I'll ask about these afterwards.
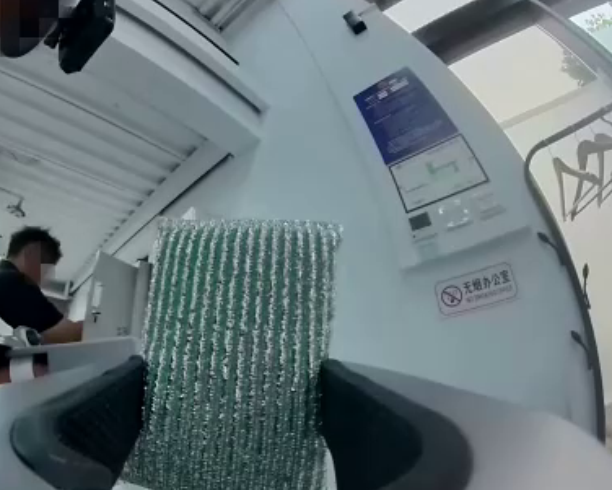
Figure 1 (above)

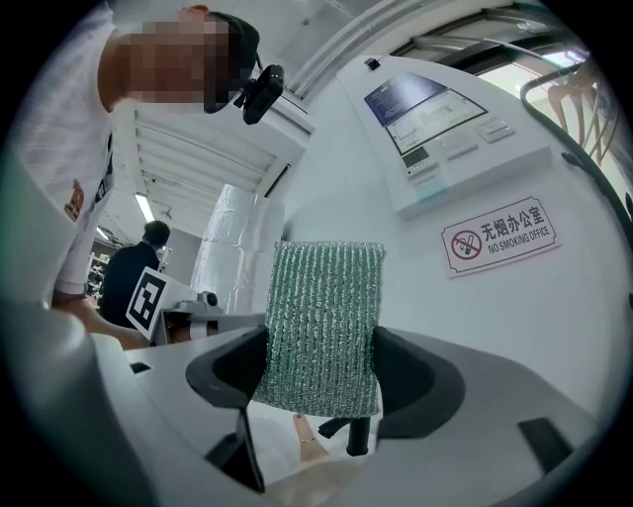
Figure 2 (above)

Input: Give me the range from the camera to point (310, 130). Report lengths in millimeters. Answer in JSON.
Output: {"result_mm": 1214}
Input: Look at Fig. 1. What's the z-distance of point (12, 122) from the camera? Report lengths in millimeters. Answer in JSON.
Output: {"result_mm": 853}
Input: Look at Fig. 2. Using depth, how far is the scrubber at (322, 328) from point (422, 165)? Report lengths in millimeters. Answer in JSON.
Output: {"result_mm": 425}
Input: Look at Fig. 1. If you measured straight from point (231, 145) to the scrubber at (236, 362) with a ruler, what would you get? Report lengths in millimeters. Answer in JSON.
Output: {"result_mm": 1643}
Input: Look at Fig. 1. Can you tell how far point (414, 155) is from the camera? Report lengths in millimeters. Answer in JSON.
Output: {"result_mm": 918}
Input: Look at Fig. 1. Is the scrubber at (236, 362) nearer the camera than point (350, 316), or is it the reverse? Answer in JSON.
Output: {"result": "scrubber at (236, 362)"}
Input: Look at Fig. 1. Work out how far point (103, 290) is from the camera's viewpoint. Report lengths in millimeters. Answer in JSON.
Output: {"result_mm": 768}
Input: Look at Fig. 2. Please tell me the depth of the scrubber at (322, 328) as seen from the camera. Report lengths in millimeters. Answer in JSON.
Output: {"result_mm": 85}
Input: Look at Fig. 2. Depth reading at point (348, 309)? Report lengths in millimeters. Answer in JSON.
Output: {"result_mm": 86}
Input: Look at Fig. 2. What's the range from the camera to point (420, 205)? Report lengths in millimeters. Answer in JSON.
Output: {"result_mm": 311}
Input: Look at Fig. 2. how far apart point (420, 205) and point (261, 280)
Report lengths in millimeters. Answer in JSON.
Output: {"result_mm": 648}
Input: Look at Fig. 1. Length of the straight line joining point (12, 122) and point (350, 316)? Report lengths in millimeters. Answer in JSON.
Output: {"result_mm": 2572}
